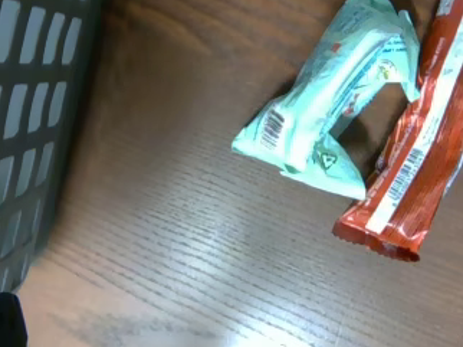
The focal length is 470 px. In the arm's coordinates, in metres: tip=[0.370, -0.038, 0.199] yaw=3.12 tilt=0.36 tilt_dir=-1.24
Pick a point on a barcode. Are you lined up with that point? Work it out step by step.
Barcode: pixel (275, 120)
Spot straight below the gripper: (283, 172)
Offset right in the image ≈ -0.003 m
Offset up in the image ≈ 0.035 m
Image right, in the arm's axes = (cos(yaw), sin(yaw)) = (cos(3.12), sin(3.12)) = (-1.000, 0.022)
Image up, in the arm's axes = (-sin(yaw), cos(yaw)) = (-0.022, -1.000)
Move = offset right × image right + offset up × image up = -0.003 × (-1.000, 0.022) + 0.035 × (-0.022, -1.000) = (0.002, -0.035) m
New position = tip + move = (0.370, -0.038) + (0.002, -0.035) = (0.372, -0.073) m
Distance to move = √(0.002² + (-0.035)²) = 0.035 m
Lined up (within 0.02 m)? 0.035 ≥ 0.02, so no
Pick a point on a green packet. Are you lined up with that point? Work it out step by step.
Green packet: pixel (364, 53)
Spot straight below the gripper: (283, 172)
Offset right in the image ≈ 0.042 m
Offset up in the image ≈ 0.070 m
Image right, in the arm's axes = (cos(yaw), sin(yaw)) = (cos(3.12), sin(3.12)) = (-1.000, 0.022)
Image up, in the arm's axes = (-sin(yaw), cos(yaw)) = (-0.022, -1.000)
Move = offset right × image right + offset up × image up = 0.042 × (-1.000, 0.022) + 0.070 × (-0.022, -1.000) = (-0.044, -0.069) m
New position = tip + move = (0.370, -0.038) + (-0.044, -0.069) = (0.326, -0.107) m
Distance to move = √((-0.044)² + (-0.069)²) = 0.082 m
Lined up (within 0.02 m)? 0.082 ≥ 0.02, so no
